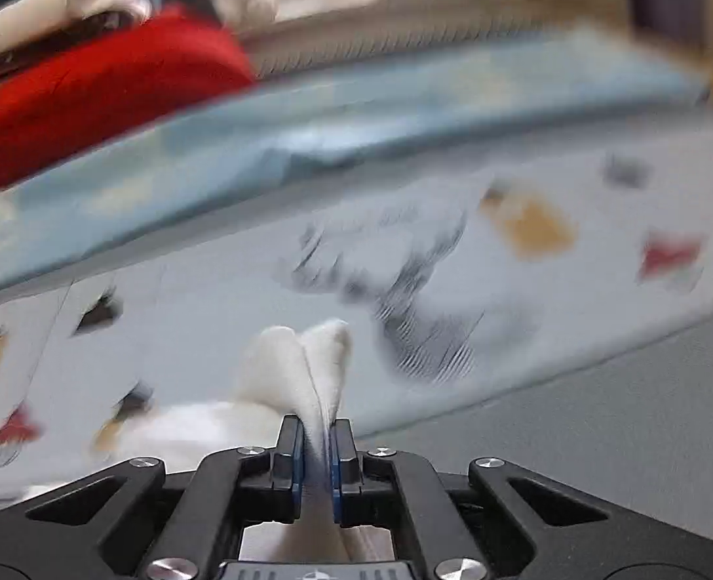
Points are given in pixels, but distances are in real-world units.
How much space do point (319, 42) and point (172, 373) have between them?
1084 mm

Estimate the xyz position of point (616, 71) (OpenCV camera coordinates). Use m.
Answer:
(0.471, -0.392, 0.733)

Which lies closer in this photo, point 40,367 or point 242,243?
point 40,367

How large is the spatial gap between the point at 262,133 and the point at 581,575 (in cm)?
71.2

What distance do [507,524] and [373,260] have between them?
385 mm

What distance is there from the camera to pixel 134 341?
0.420 m

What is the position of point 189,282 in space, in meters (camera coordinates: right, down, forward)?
(-0.169, -0.009, 0.482)

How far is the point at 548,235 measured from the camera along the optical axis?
432mm

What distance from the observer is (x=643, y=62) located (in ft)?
2.407

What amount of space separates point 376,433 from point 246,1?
1.245 meters

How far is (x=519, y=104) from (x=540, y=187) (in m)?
0.241

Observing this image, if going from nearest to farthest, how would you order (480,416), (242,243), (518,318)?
(480,416) < (518,318) < (242,243)

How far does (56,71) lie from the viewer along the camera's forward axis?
661 millimetres

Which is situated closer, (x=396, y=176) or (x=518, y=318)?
(x=518, y=318)

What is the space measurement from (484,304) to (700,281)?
199 millimetres

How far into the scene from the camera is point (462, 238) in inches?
17.84

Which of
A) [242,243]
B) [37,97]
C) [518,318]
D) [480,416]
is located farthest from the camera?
[37,97]

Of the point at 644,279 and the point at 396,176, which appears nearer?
the point at 644,279

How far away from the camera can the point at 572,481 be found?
0.246 m

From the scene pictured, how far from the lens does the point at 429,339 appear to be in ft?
1.174

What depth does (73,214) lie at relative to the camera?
64.1cm

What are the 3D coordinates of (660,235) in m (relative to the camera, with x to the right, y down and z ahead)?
(0.292, -0.055, 0.405)

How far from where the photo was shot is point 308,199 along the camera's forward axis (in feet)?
1.881
